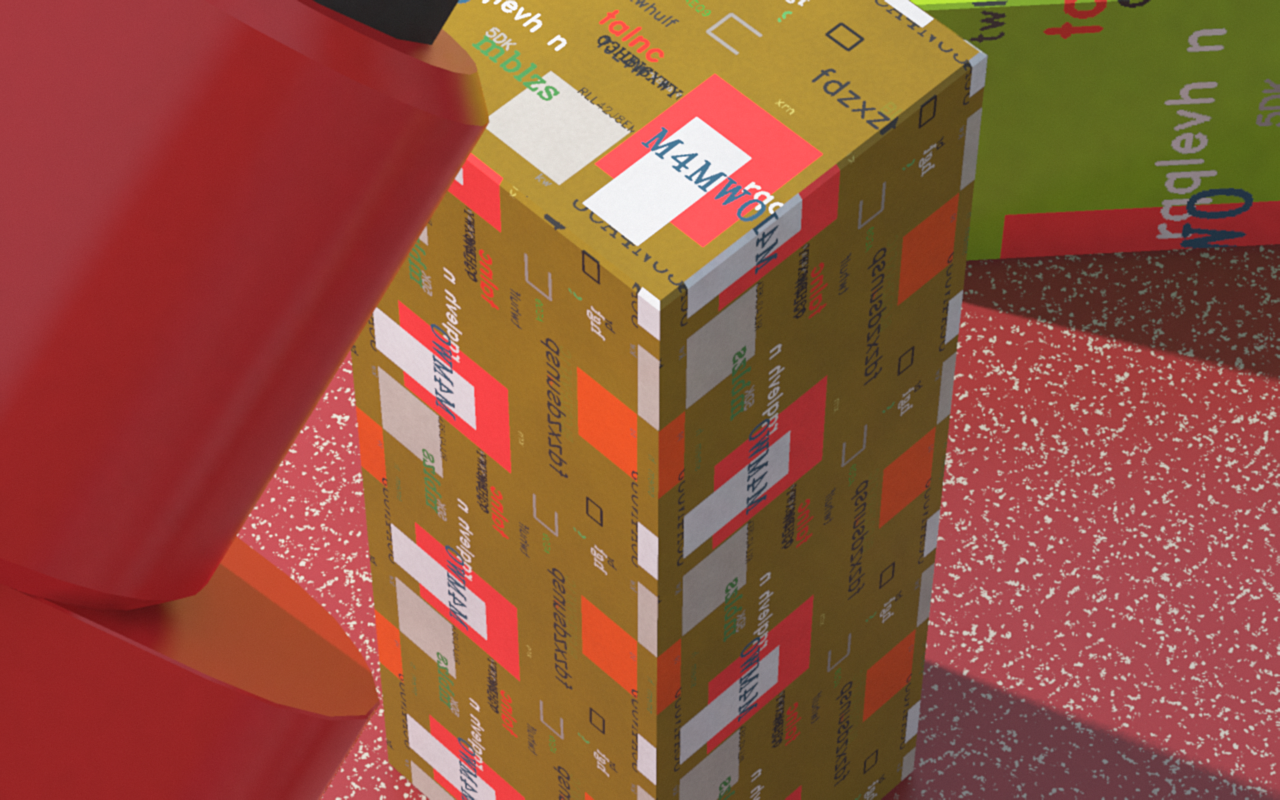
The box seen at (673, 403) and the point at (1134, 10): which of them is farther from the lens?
the point at (1134, 10)
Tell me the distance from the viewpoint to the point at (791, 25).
23 inches
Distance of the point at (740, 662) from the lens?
25 inches
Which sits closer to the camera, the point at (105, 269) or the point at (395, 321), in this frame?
the point at (105, 269)
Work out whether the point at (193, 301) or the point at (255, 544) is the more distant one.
the point at (255, 544)
